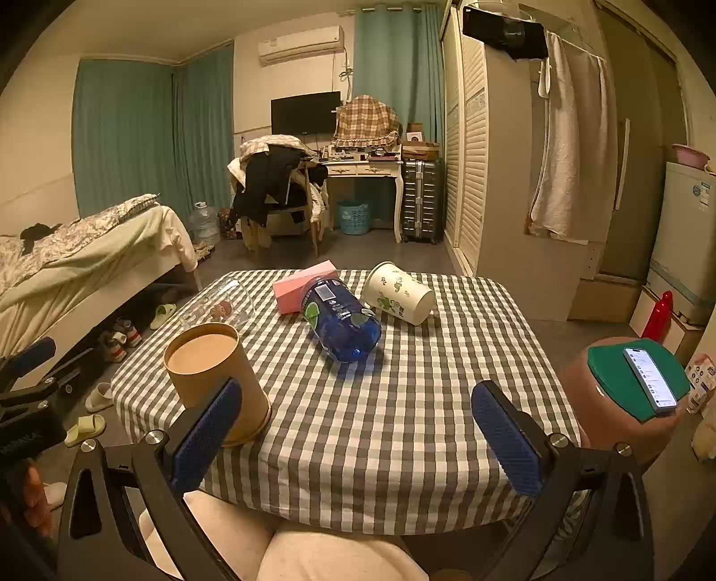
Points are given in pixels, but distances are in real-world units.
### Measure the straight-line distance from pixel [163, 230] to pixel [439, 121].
2.34 metres

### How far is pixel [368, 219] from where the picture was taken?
2.48 metres

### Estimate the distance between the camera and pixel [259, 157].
1.40 metres

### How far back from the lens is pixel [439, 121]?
2.04 metres

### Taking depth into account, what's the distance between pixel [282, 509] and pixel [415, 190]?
2.21 metres

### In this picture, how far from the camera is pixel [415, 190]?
2.05 metres

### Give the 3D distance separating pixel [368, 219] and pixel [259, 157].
1.28 metres

